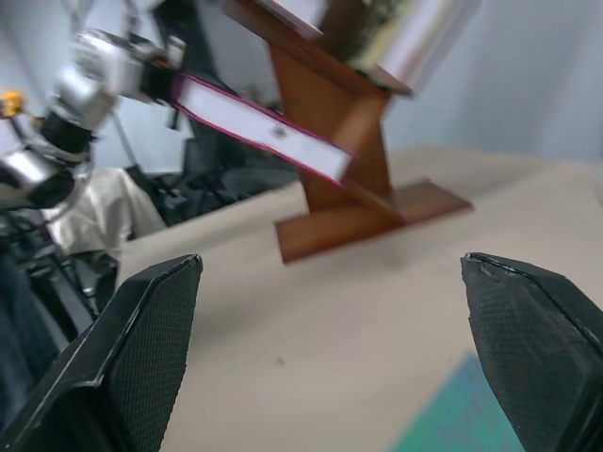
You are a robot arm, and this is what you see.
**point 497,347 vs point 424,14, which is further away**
point 424,14

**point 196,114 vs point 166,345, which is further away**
point 196,114

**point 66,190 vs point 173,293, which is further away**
point 66,190

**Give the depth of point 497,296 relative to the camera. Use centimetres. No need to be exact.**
about 8 cm

